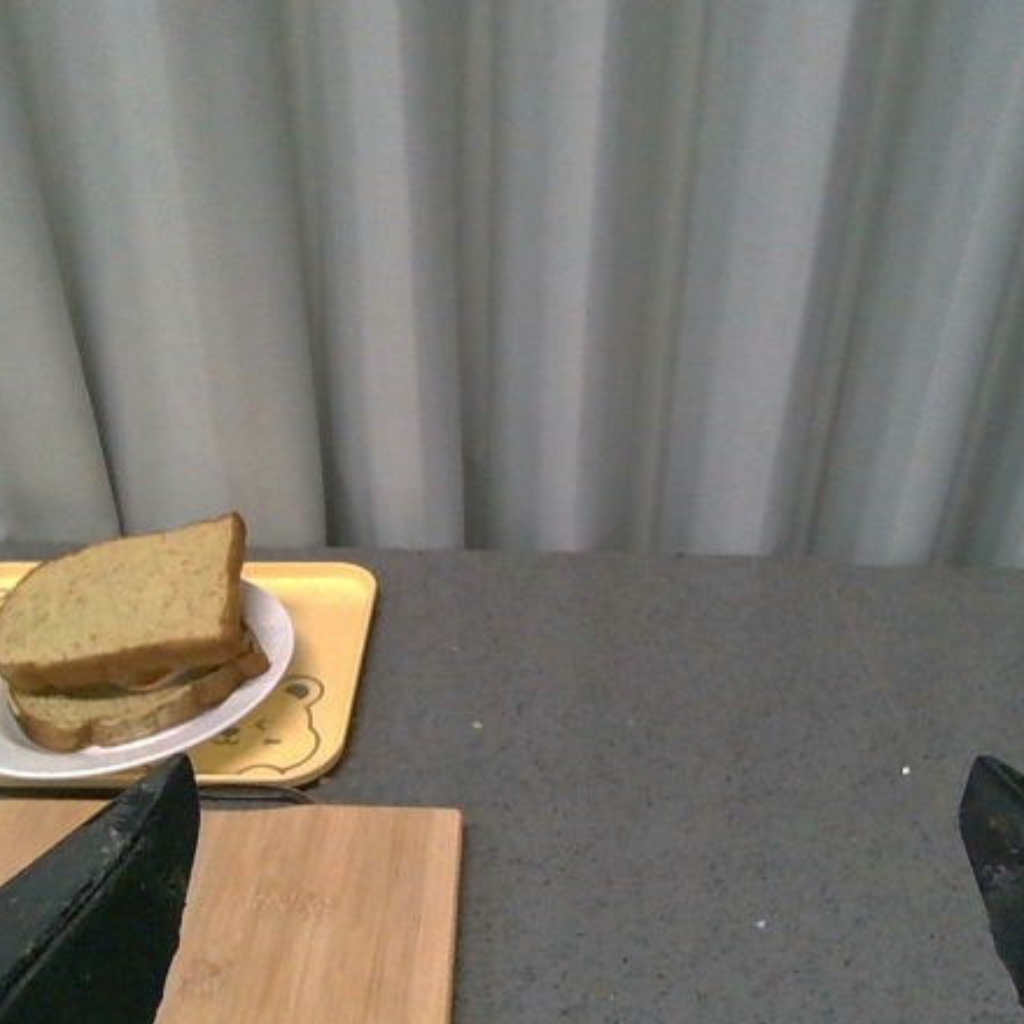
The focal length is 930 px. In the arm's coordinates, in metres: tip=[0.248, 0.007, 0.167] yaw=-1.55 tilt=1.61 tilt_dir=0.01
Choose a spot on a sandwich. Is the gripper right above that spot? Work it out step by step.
Sandwich: at (122, 640)
Spot straight below the gripper: below the image
Offset right in the image ~ -0.205 m
Offset up in the image ~ 0.341 m
Image right, in the arm's axes = (cos(yaw), sin(yaw)) = (cos(-1.55), sin(-1.55)) = (0.021, -1.000)
Image up, in the arm's axes = (-sin(yaw), cos(yaw)) = (1.000, 0.021)
Move = offset right * image right + offset up * image up = -0.205 * (0.021, -1.000) + 0.341 * (1.000, 0.021) = (0.337, 0.212) m
New position = tip + move = (0.248, 0.007) + (0.337, 0.212) = (0.585, 0.219) m
Length of the move = sqrt(0.337**2 + 0.212**2) = 0.398 m
Lined up (within 0.02 m)? 0.398 >= 0.02, so no
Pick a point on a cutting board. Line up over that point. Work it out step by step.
Cutting board: at (309, 980)
Spot straight below the gripper: below the image
Offset right in the image ~ -0.086 m
Offset up in the image ~ 0.179 m
Image right, in the arm's axes = (cos(yaw), sin(yaw)) = (cos(-1.55), sin(-1.55)) = (0.021, -1.000)
Image up, in the arm's axes = (-sin(yaw), cos(yaw)) = (1.000, 0.021)
Move = offset right * image right + offset up * image up = -0.086 * (0.021, -1.000) + 0.179 * (1.000, 0.021) = (0.177, 0.090) m
New position = tip + move = (0.248, 0.007) + (0.177, 0.090) = (0.425, 0.097) m
Length of the move = sqrt(0.177**2 + 0.090**2) = 0.199 m
Lined up before moving (within 0.02 m)? 0.199 >= 0.02, so no
